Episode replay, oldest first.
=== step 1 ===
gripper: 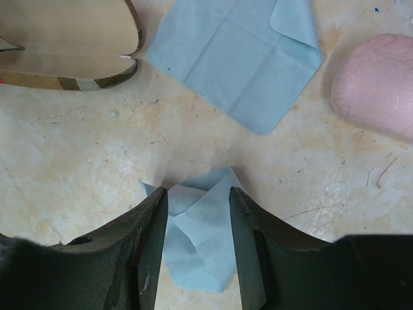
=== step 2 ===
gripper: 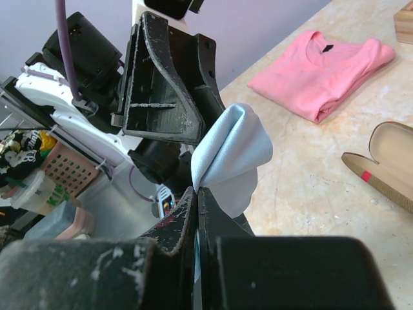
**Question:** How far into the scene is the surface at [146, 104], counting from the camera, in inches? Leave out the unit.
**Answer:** 7.8

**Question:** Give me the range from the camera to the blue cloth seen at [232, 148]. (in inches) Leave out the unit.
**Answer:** 5.8

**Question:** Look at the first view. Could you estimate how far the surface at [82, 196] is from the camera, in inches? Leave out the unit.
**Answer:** 9.9

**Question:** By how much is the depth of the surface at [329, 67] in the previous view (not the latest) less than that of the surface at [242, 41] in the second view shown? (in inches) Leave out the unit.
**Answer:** 20.9

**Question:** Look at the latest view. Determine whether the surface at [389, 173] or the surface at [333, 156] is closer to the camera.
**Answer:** surface at [389, 173]

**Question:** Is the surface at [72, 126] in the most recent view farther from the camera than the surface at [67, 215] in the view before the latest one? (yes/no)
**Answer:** Yes

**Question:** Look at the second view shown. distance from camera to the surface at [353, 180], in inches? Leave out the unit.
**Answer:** 14.1

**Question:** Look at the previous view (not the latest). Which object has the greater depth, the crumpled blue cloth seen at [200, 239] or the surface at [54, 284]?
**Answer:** crumpled blue cloth seen at [200, 239]

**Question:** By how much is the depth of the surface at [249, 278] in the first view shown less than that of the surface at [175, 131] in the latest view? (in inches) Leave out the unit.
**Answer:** 3.3

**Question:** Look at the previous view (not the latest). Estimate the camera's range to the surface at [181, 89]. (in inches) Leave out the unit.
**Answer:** 8.9

